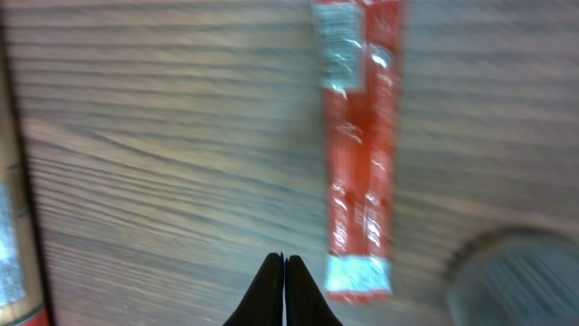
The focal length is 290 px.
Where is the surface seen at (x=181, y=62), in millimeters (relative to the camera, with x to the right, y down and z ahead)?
(-50, -47, 138)

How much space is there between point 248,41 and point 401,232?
118 millimetres

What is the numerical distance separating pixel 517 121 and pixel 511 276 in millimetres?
66

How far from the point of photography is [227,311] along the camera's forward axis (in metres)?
0.18

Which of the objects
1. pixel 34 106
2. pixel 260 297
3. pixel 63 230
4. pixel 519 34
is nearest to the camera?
pixel 260 297

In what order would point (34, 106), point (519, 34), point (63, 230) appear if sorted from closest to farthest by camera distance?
point (519, 34) < point (34, 106) < point (63, 230)

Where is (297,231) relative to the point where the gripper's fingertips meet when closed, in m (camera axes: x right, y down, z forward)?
(0.006, 0.003, 0.063)

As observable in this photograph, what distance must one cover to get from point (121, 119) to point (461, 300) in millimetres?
194

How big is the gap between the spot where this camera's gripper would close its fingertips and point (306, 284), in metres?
0.03

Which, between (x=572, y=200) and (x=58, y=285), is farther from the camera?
(x=58, y=285)

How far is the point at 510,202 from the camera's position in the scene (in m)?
0.14

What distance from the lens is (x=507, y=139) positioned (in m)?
0.13

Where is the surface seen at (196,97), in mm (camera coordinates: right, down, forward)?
(-44, -31, 142)

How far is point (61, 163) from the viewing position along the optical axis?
16.8 cm

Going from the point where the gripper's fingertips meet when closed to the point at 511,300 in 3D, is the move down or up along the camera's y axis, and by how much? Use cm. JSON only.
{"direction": "down", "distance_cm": 2.0}

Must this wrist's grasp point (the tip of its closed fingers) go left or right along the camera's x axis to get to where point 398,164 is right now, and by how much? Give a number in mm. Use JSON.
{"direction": "right", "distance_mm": 52}

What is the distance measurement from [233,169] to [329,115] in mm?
56

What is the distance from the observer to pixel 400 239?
15.0 centimetres

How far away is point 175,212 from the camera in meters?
0.17

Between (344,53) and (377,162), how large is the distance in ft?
0.17

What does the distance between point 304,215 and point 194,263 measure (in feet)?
0.25

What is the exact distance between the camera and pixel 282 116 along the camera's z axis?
0.14 meters

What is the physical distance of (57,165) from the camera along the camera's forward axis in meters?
0.17

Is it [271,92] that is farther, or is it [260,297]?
[271,92]

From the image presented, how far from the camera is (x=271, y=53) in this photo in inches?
5.13

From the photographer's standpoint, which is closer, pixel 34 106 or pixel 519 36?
pixel 519 36

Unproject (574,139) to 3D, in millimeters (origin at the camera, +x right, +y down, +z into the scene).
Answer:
(121, -9, 122)
